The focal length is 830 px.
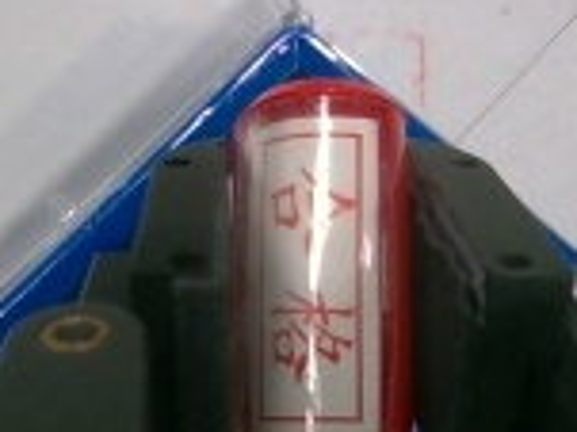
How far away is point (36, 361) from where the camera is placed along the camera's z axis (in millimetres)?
74

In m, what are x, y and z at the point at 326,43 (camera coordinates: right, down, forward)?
(0.009, -0.041, 0.207)

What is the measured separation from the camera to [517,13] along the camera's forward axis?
21.3 cm

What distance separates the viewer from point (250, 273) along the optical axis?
0.103 meters

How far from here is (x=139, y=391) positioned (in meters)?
0.071

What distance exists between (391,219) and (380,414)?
24 mm

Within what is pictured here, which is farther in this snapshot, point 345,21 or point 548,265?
point 345,21

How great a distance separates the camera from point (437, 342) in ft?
0.306

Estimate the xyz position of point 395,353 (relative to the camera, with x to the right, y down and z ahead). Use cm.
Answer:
(1.3, 1.7, 10.0)

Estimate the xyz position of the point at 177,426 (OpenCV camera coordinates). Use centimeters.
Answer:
(-1.2, 2.2, 8.6)

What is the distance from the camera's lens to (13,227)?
0.186 meters

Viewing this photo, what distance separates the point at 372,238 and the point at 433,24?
12.2 centimetres

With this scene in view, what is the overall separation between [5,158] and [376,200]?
117 mm

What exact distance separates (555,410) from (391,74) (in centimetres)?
13.4

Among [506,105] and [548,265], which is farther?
[506,105]

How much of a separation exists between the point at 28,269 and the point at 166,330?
0.091 meters

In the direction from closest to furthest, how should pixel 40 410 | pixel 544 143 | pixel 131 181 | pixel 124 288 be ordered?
1. pixel 40 410
2. pixel 124 288
3. pixel 131 181
4. pixel 544 143

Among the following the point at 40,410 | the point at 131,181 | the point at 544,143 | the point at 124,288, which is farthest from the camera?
the point at 544,143

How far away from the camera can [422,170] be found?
0.353ft

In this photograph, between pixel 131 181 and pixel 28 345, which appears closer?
pixel 28 345

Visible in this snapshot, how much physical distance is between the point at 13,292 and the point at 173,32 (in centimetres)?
7.7

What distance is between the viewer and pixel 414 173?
10.9 cm

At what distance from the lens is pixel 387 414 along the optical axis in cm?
9.9
